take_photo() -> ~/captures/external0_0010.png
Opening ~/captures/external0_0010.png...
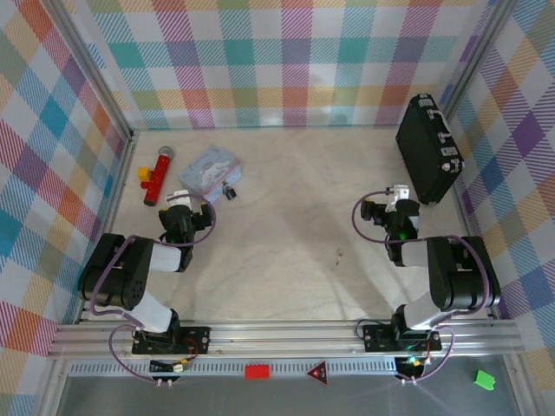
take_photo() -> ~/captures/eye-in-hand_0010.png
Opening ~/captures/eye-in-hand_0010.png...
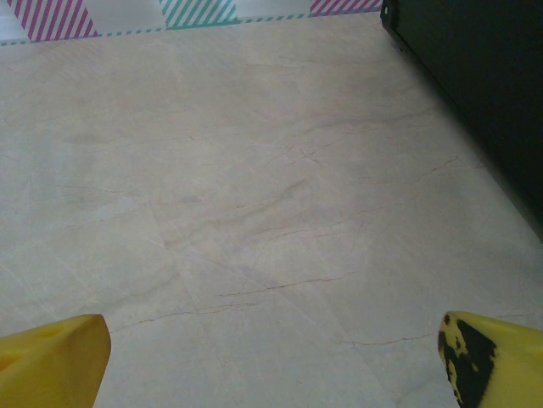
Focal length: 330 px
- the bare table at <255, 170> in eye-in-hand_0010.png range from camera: 22 centimeters
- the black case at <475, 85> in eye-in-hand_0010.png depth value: 20 centimeters
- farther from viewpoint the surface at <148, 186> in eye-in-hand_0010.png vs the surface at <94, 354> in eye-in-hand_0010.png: The surface at <148, 186> in eye-in-hand_0010.png
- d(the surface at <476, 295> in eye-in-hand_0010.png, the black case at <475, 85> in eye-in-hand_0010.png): 13 centimeters
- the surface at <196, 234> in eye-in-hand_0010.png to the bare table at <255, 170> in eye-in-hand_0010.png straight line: 6 centimeters
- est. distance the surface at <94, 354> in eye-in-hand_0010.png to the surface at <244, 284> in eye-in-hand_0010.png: 9 centimeters
